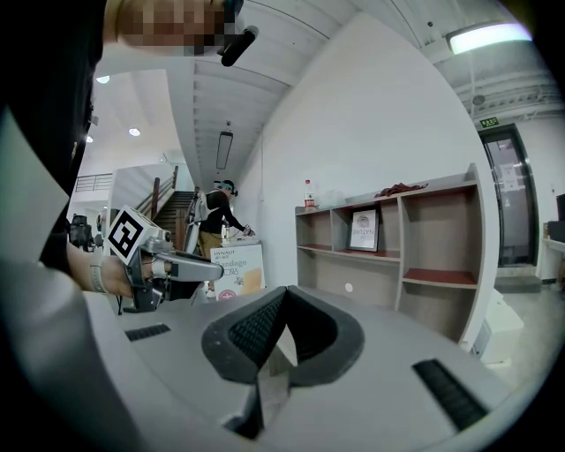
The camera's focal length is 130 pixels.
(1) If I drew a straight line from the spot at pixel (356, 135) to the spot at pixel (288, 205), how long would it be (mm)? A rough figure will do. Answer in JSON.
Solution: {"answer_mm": 842}
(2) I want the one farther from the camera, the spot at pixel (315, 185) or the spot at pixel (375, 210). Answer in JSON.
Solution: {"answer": "spot at pixel (315, 185)"}
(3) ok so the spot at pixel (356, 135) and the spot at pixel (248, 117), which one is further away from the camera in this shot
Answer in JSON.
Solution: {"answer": "spot at pixel (248, 117)"}
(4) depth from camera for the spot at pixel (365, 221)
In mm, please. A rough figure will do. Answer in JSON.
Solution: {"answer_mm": 587}
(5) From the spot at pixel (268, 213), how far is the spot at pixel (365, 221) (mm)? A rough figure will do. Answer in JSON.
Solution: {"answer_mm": 1296}
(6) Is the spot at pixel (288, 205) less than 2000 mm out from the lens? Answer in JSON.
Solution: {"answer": true}
